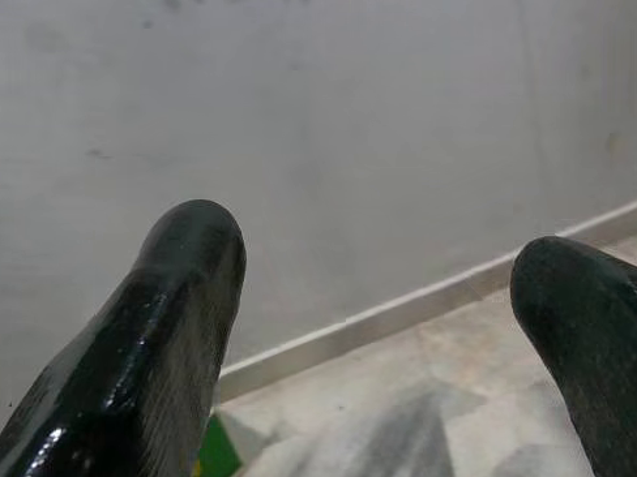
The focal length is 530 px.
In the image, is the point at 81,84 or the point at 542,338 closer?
the point at 542,338

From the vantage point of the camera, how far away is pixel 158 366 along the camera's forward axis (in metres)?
0.064

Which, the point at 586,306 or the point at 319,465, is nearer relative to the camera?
the point at 586,306

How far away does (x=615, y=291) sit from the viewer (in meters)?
0.074

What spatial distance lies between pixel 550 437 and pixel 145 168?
90.5cm

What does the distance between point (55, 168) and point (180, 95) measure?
0.262 m

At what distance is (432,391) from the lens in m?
1.142

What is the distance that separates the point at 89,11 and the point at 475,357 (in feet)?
3.334

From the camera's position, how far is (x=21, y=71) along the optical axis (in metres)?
0.922

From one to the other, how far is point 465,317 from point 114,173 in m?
0.848

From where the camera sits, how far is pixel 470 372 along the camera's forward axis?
1.150m

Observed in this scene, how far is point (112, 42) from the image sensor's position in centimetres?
92.5

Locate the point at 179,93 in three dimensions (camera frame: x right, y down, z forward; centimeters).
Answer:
(-25.1, -26.5, 97.5)

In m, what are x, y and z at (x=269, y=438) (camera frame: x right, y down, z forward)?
(-0.103, 0.429, 1.171)

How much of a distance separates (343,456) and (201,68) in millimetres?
794

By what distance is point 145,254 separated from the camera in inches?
3.38

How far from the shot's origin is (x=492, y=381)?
111.3 cm

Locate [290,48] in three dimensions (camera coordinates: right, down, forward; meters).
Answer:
(-0.051, -0.351, 0.978)

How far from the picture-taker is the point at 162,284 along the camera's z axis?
7.4 cm

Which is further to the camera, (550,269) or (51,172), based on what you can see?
(51,172)
